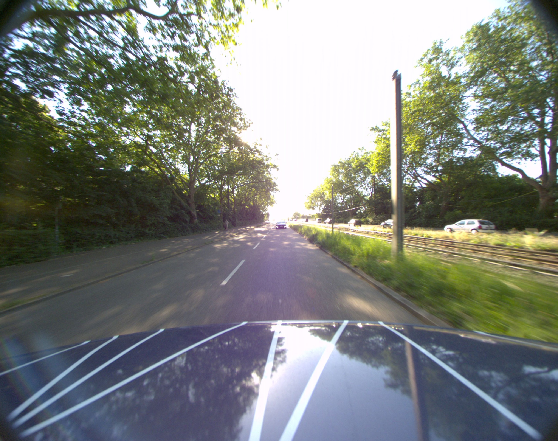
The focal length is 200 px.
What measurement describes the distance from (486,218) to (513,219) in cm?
230

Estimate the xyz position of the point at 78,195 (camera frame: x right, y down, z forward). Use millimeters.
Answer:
(-12342, -1676, 12003)

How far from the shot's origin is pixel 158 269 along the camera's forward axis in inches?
294

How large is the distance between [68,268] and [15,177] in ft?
17.4

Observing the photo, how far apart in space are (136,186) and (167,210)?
4504 mm

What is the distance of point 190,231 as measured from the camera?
856 inches

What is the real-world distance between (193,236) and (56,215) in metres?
10.7

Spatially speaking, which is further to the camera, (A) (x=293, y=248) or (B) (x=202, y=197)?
(B) (x=202, y=197)

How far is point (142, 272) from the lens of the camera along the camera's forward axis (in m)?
6.97

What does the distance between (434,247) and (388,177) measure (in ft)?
84.9

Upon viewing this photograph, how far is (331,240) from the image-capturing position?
1026cm

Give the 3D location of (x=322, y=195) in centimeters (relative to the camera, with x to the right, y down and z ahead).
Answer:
(1730, -1085, 7953)

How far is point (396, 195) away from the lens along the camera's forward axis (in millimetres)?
5210

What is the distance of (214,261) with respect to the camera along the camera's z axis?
27.2 ft

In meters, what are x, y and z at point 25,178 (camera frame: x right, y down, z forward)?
(-11.22, -1.94, 8.63)

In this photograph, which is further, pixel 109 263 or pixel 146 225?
pixel 146 225

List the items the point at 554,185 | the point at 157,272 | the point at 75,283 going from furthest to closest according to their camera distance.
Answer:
the point at 554,185 > the point at 157,272 > the point at 75,283

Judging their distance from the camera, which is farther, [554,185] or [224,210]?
[224,210]

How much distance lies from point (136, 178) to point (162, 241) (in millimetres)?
5931

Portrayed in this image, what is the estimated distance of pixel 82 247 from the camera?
1174 cm

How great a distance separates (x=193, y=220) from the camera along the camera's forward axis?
2261 centimetres

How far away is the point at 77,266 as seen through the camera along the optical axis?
7.62 meters

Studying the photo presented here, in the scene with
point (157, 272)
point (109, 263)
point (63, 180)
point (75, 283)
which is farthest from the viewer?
point (63, 180)
